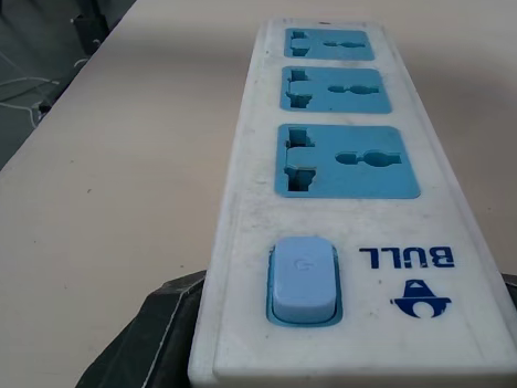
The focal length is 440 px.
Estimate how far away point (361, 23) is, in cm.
17.1
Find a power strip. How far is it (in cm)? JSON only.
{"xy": [359, 328], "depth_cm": 6.6}
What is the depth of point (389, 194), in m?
0.088
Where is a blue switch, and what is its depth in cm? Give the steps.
Location: (303, 281)
Endpoints: (270, 280), (338, 280)
Span in the image = 338 - 270 = 68 px
True span: about 1.1 cm
Distance from the camera = focal length * true span / span in the image = 440 * 1.1 / 68 = 7.1 cm
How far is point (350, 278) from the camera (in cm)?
7.2
